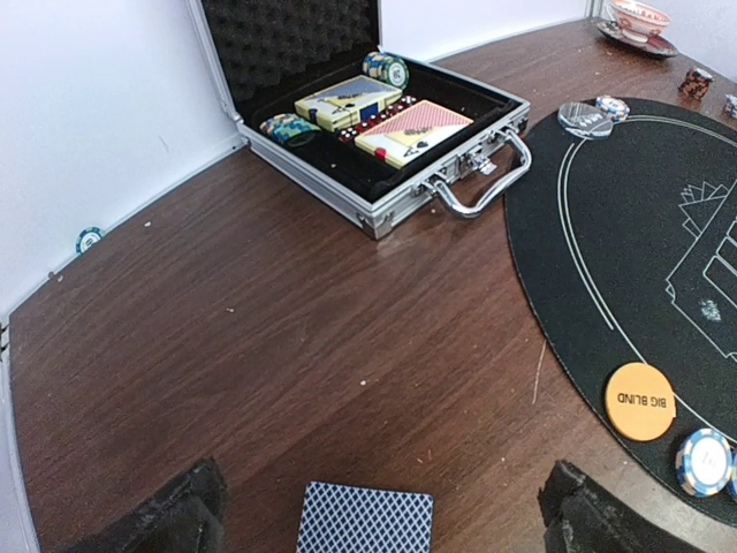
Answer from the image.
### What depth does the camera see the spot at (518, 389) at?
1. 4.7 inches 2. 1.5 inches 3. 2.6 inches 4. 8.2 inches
4

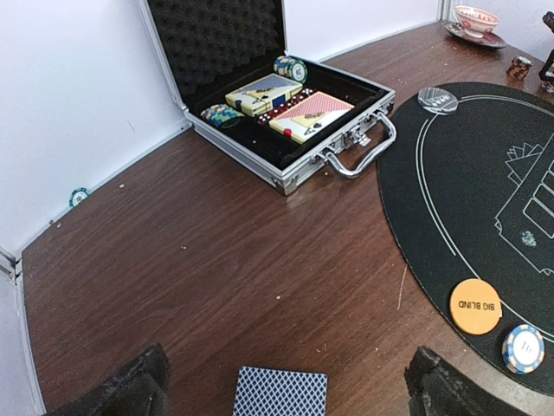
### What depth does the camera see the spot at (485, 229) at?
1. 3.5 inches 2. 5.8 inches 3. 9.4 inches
3

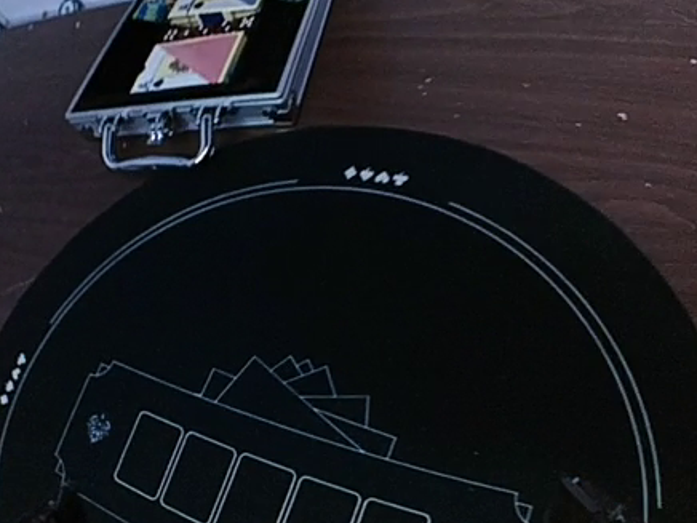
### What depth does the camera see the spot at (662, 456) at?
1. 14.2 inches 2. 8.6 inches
2

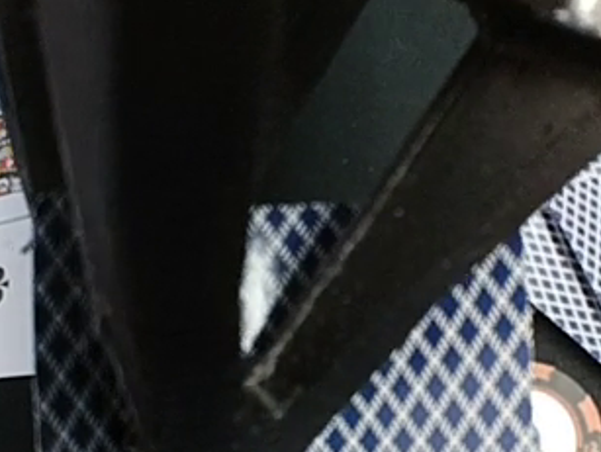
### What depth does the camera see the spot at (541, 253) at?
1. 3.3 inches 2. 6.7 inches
2

